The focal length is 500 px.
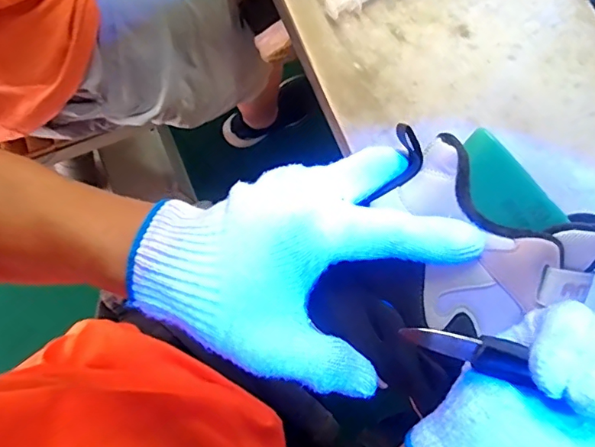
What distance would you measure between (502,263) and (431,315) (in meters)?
0.048

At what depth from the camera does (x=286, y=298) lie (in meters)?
0.254

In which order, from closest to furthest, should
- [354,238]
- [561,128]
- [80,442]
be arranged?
[354,238], [80,442], [561,128]

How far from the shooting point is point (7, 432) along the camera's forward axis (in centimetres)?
29.0

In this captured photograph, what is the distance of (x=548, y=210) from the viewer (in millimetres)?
271

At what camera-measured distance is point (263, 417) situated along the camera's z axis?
472 mm

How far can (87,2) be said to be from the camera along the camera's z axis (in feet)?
2.164

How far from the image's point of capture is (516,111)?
46.0cm

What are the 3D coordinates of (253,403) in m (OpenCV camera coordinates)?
(-0.040, 0.170, 0.480)

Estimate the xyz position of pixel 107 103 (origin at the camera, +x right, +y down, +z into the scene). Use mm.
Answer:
(-258, -165, 720)

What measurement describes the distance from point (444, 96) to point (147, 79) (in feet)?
1.432

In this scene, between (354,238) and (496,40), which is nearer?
(354,238)

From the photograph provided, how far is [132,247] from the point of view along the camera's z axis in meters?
0.281

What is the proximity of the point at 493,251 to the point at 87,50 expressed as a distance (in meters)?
0.599

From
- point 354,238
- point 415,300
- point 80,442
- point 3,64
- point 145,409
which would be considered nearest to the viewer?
point 354,238

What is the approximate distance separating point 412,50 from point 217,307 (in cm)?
35.8

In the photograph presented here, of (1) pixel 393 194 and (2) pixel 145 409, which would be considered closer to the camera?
(1) pixel 393 194

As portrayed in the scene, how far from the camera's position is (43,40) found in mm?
639

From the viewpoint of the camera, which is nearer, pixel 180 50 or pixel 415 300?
pixel 415 300

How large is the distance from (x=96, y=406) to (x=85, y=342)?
0.611 ft

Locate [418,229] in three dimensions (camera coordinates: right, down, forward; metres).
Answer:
(0.062, 0.003, 0.248)

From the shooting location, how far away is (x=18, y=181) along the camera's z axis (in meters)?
0.321

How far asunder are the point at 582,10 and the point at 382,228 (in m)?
0.422
